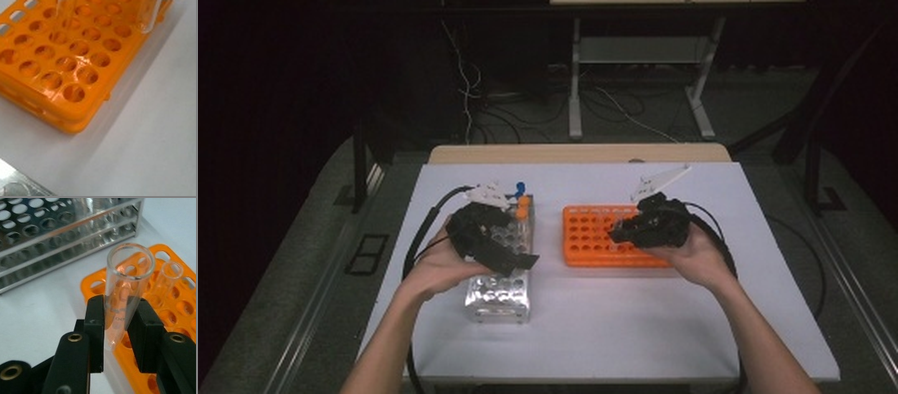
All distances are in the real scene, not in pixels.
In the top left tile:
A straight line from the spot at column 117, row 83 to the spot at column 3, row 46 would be one hundred twenty-three millimetres long.
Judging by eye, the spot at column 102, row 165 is two hundred sixty-two millimetres from the camera.
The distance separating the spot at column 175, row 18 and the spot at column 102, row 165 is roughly two hundred twenty-five millimetres.
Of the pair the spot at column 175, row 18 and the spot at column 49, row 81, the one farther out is the spot at column 175, row 18.
